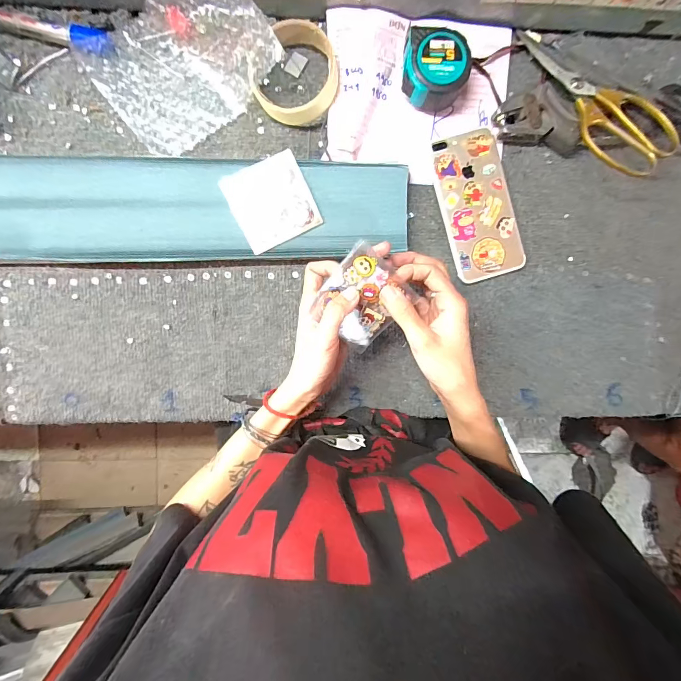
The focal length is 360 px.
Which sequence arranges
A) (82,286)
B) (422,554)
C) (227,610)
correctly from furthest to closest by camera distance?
(82,286), (422,554), (227,610)

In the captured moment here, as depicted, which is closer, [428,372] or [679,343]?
[428,372]

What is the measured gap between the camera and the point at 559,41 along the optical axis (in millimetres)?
383

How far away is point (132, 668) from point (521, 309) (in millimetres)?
422

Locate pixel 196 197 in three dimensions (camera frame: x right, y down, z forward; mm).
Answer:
(-145, -145, 362)

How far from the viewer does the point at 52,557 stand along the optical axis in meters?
1.024

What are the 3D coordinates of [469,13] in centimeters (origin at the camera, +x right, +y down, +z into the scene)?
(13.0, -33.0, 35.9)

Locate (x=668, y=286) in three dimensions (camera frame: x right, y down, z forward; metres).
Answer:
(0.371, -0.061, 0.409)

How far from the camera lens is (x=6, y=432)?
1.234m

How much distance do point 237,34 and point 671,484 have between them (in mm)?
1851

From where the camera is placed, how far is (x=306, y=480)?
0.726 feet

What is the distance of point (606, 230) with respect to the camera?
403mm

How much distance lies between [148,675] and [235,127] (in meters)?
0.424

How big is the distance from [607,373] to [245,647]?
440 mm

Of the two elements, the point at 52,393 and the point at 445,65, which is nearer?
the point at 445,65

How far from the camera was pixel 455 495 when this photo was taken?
22.4 centimetres

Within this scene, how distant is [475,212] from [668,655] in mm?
358

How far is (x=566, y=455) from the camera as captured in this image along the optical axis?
137.2 cm

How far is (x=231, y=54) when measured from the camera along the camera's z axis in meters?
0.342

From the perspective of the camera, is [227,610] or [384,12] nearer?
[227,610]

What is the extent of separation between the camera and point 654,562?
137.1 cm

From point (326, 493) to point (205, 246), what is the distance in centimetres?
27.1

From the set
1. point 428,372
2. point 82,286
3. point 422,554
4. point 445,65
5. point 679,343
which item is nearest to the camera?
point 422,554
